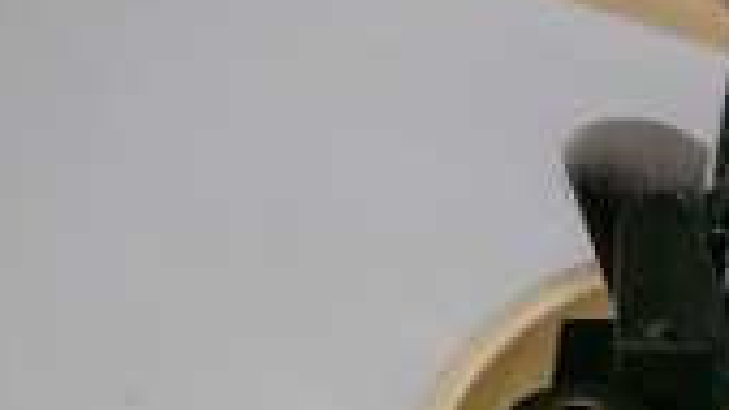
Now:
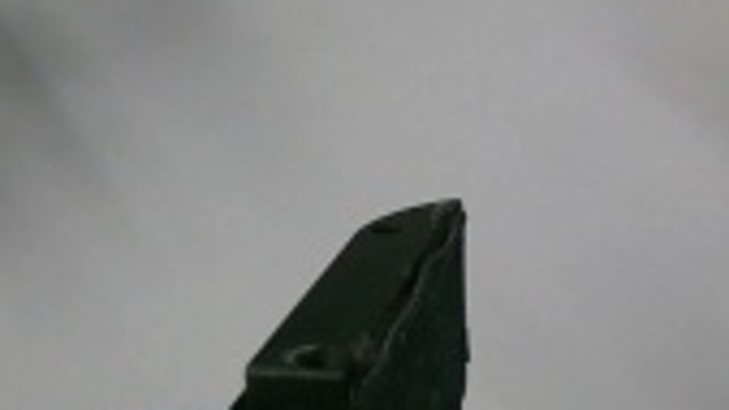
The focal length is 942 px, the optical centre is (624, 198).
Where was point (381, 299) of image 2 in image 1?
on the gripper
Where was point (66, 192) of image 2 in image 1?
out of view
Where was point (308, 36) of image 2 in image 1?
out of view
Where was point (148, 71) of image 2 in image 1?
out of view
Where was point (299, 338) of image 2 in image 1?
on the gripper
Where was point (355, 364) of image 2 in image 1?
on the gripper
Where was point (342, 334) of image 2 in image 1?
on the gripper
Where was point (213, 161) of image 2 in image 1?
out of view
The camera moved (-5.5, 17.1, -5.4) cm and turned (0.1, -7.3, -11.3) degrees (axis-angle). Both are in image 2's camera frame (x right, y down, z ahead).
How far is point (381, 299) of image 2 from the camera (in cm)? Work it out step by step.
In image 1: it moves with the camera, so can't triangulate
Depth by eye ≈ 7.9 cm
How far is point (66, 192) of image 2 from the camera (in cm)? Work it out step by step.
In image 1: out of view, so can't triangulate
Depth by eye ≈ 28.6 cm
